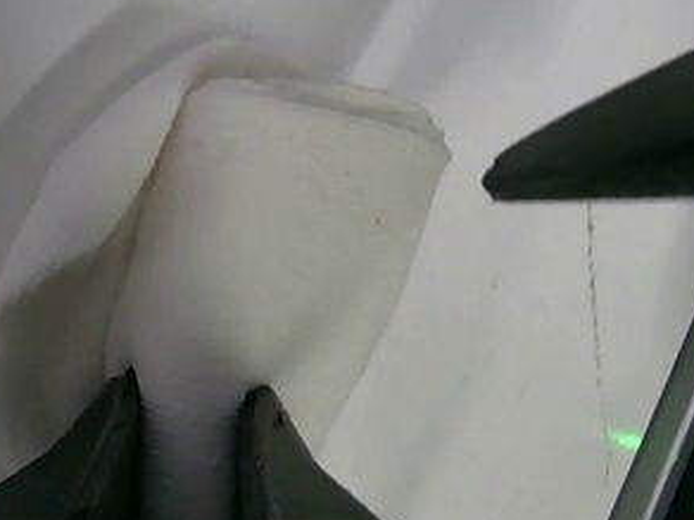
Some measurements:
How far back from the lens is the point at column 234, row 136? About 0.133 m
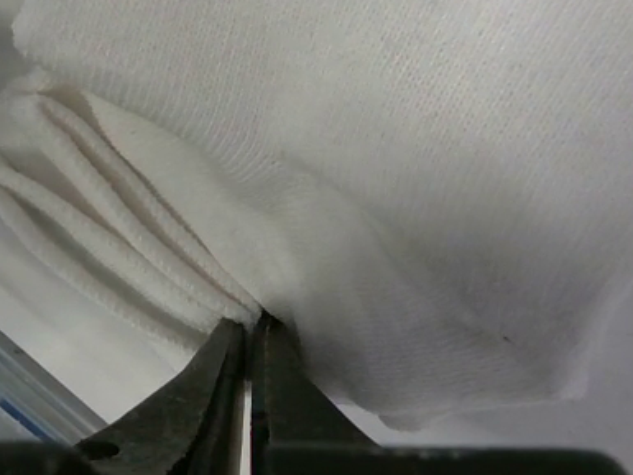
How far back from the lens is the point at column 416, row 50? About 0.085 m
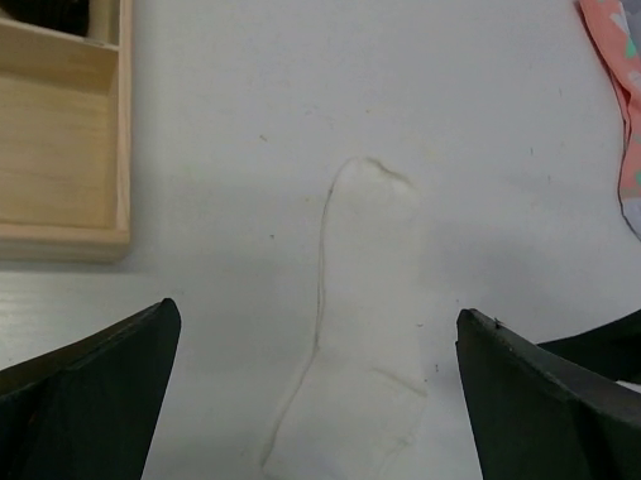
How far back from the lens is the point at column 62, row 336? About 0.275 m
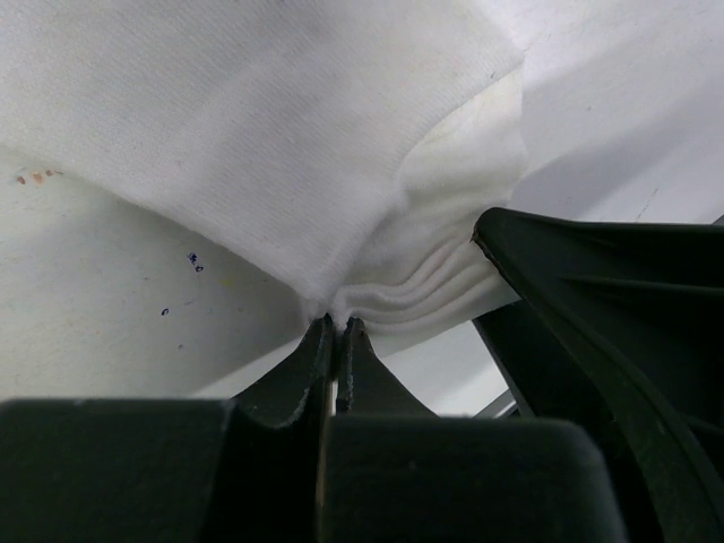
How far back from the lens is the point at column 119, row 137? About 0.092 m
